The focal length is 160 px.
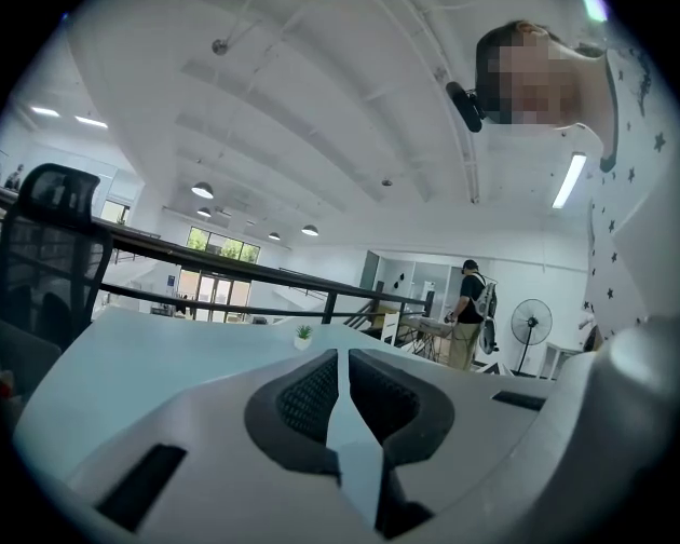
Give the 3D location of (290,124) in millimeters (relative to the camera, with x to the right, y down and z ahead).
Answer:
(-960, -2845, 2432)

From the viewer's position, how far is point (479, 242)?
2.886 m

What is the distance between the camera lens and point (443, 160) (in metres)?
2.422

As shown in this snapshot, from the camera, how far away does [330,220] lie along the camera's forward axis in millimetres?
6319

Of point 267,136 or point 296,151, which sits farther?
point 296,151

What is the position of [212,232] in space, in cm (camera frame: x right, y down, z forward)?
(-503.9, -153.4, 539.1)

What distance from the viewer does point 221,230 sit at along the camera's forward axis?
554.3 cm

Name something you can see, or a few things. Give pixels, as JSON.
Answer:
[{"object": "strip light", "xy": [569, 180]}]

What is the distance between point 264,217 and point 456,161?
7.074 m

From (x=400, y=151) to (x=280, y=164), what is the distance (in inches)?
122.51

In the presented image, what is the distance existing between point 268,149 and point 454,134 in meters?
3.898

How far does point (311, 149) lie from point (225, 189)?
3.811 meters

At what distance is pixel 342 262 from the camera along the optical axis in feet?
18.785

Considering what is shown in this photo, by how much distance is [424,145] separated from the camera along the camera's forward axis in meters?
2.258

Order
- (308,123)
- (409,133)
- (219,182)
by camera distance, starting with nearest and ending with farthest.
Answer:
1. (409,133)
2. (308,123)
3. (219,182)

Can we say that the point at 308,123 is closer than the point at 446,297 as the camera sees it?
Yes

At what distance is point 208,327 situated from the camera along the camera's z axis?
1.641ft

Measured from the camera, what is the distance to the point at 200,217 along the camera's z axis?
4.827 metres
